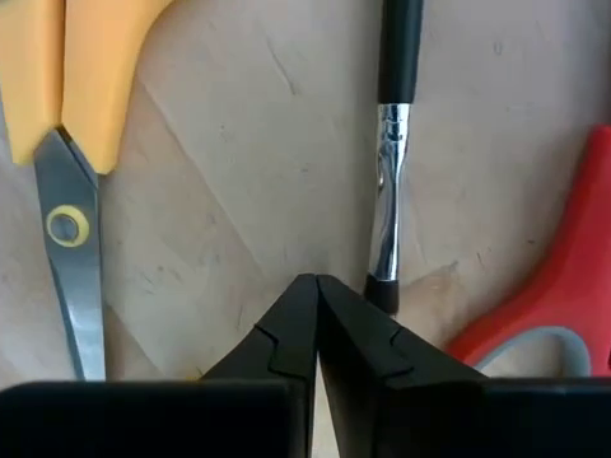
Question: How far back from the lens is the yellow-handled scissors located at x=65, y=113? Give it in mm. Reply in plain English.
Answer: The yellow-handled scissors located at x=65, y=113 sits 92 mm from the camera.

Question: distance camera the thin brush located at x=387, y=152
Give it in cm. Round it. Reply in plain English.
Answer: Looking through the camera, the thin brush located at x=387, y=152 is about 9 cm away.

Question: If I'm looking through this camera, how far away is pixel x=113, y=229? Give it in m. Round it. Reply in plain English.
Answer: The distance between the lens and pixel x=113, y=229 is 0.11 m.

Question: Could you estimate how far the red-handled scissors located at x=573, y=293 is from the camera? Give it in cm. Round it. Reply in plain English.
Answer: In this image, the depth of the red-handled scissors located at x=573, y=293 is roughly 10 cm.

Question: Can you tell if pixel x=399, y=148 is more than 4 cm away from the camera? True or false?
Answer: true

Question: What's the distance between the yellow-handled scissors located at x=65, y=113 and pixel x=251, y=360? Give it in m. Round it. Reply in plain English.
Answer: The segment joining the yellow-handled scissors located at x=65, y=113 and pixel x=251, y=360 has a length of 0.07 m.

